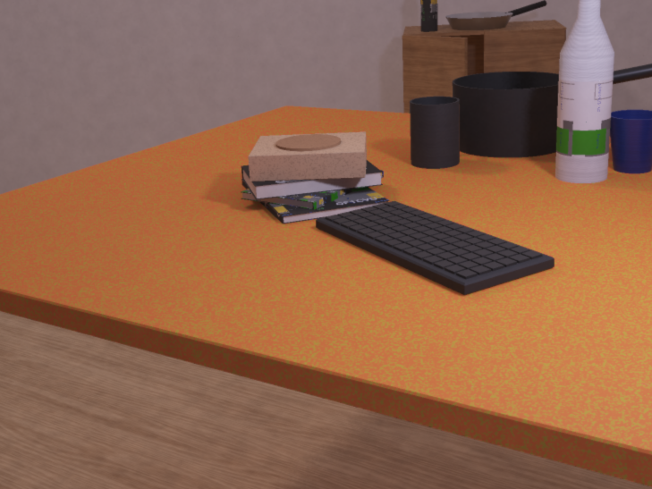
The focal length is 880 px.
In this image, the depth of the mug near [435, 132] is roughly 5 feet.
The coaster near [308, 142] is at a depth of 4 feet.
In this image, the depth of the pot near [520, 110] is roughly 5 feet.
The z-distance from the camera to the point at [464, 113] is 5 feet.
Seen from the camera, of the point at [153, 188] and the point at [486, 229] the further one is the point at [153, 188].
